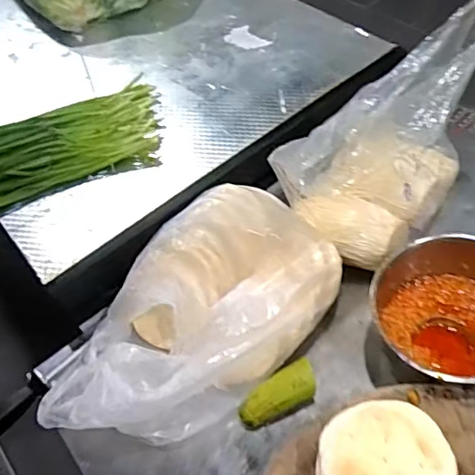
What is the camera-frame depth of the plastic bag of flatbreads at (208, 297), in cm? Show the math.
Edges: (265, 190), (66, 429)
Actual size across the view ≈ 40.5 cm
Size in pixels = sqrt((265 - 66)^2 + (429 - 190)^2) = 311 px
Focal length ≈ 530 px
Depth = focal length * actual size / size in pixels = 530 * 40.5 / 311 = 69.0 cm
